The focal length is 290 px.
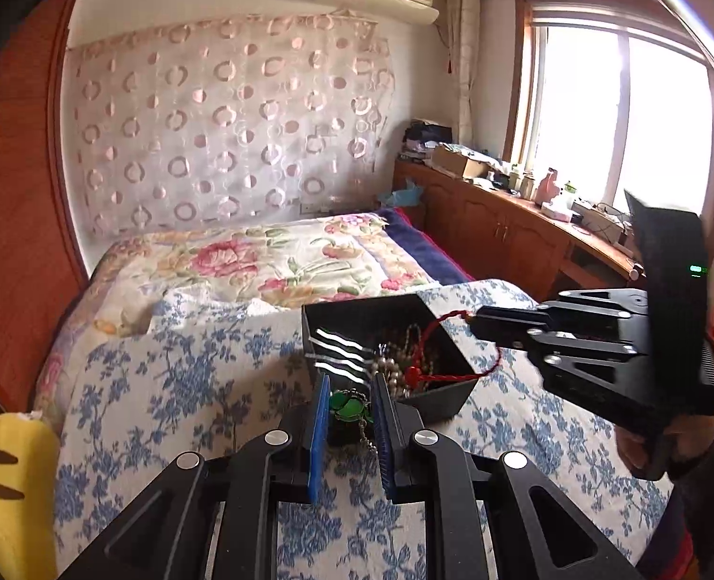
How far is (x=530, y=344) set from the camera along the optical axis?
14.8 cm

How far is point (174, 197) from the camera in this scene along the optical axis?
1.625 meters

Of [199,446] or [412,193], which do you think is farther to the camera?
[412,193]

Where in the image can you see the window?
[622,128]

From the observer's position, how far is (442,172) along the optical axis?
176.4 centimetres

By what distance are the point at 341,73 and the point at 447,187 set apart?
1.094 metres

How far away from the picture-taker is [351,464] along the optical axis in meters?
0.204

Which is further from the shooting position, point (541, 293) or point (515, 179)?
point (515, 179)

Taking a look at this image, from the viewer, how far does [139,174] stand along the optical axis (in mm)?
1421

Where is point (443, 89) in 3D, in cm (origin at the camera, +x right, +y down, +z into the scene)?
(71.1, -166.0, 191.5)

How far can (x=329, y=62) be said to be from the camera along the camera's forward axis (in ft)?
5.087

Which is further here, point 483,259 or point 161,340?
point 483,259

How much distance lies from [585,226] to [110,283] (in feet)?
7.269

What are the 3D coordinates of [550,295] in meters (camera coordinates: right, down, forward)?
(0.956, 0.012, 1.217)

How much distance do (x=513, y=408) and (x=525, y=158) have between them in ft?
6.690

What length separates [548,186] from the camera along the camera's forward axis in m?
1.272

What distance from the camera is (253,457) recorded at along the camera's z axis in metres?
0.066

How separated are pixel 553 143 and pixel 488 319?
2.007m
